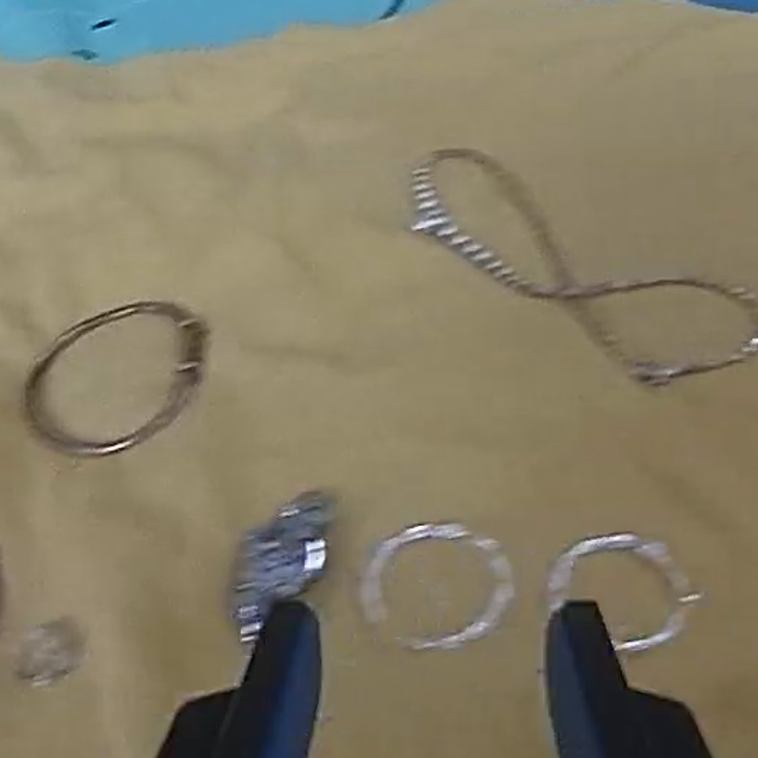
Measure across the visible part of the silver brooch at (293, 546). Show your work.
Physical size: about 4.1 cm
Opposite edges: (234, 604), (333, 508)
Size in pixels = sqrt((333 - 234)^2 + (604 - 508)^2) = 138 px
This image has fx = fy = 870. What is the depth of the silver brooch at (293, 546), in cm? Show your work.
Distance = focal length * physical size / size in pixels = 870 * 4.1 / 138 = 25.8 cm
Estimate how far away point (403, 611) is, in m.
0.23
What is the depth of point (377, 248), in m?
0.32
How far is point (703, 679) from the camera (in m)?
0.21
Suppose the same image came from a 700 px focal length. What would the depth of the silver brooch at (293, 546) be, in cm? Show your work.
Distance = focal length * physical size / size in pixels = 700 * 4.1 / 138 = 20.8 cm
